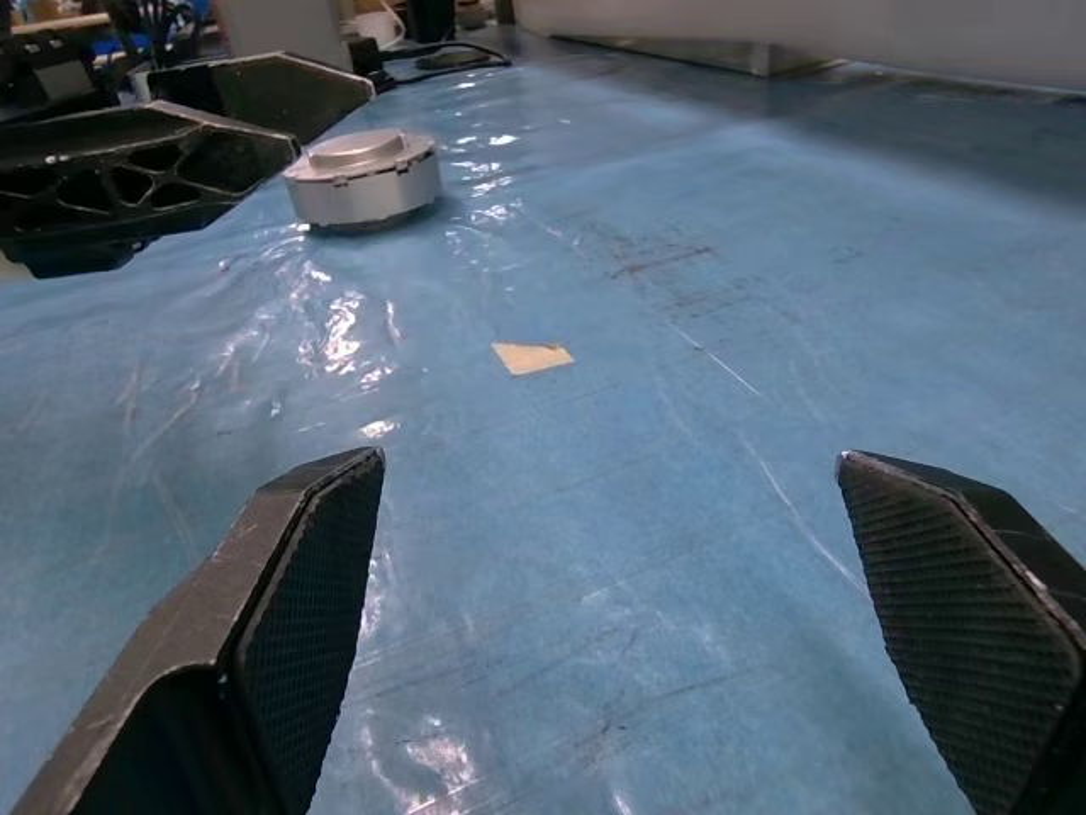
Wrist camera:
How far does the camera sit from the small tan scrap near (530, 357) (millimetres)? ~255 millimetres
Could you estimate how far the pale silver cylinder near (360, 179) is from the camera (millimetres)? ~361 millimetres
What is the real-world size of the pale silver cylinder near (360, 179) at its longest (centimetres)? ~8.4 centimetres
